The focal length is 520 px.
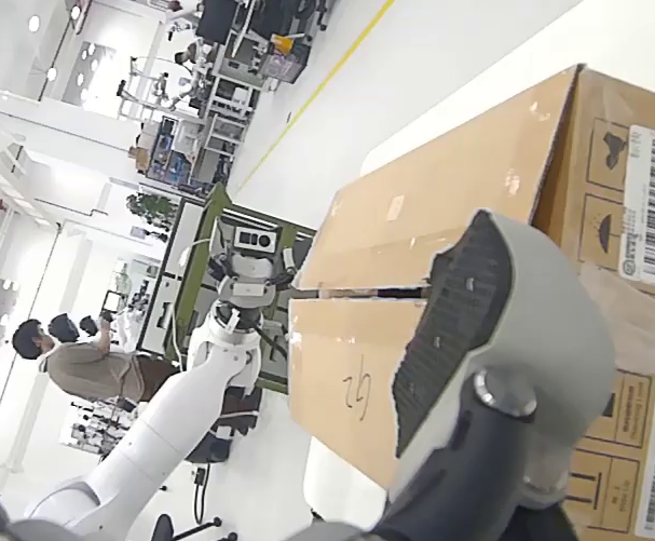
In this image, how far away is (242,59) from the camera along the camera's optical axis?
514.0 cm

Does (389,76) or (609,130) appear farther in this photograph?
(389,76)

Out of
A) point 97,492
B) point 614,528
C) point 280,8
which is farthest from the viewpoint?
point 280,8

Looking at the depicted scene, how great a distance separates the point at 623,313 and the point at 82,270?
653.1 cm

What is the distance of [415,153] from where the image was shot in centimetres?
41.9

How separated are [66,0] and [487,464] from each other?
703.4 cm

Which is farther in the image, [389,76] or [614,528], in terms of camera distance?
[389,76]

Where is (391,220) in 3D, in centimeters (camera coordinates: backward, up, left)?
(-42.9, 3.9, -4.6)

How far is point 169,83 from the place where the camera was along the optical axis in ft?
18.383

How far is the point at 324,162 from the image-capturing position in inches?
141.02

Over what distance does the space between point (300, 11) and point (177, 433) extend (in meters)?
4.791

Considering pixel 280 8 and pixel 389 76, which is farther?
pixel 280 8

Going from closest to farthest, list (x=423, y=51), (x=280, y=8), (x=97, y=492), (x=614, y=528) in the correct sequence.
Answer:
(x=614, y=528) → (x=97, y=492) → (x=423, y=51) → (x=280, y=8)

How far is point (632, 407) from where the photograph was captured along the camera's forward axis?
0.276 metres

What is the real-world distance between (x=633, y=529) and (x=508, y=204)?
16.1 cm

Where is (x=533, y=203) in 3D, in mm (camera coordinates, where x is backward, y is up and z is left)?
(-279, 33, -98)

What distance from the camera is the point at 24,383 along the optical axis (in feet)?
18.164

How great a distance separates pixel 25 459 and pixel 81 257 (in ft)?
8.019

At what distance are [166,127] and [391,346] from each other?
19.211ft

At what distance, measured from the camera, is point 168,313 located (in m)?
2.109

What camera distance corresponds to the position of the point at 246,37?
187.36 inches

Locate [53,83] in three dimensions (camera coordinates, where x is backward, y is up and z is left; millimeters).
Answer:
(-5430, 2195, 3239)

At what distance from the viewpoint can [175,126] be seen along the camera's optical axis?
5.679 metres
